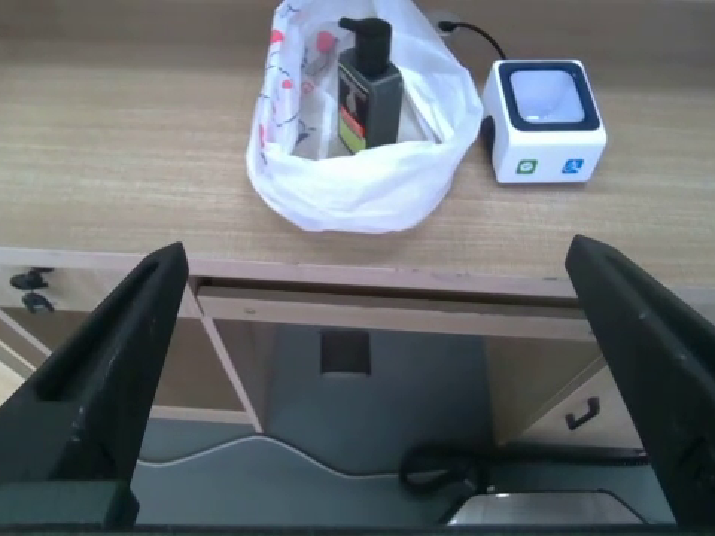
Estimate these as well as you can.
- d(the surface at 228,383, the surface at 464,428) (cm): 50.9
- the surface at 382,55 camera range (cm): 40.6
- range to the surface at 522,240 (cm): 45.5
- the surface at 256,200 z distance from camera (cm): 45.9
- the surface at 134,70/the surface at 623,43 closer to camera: surface at 134,70
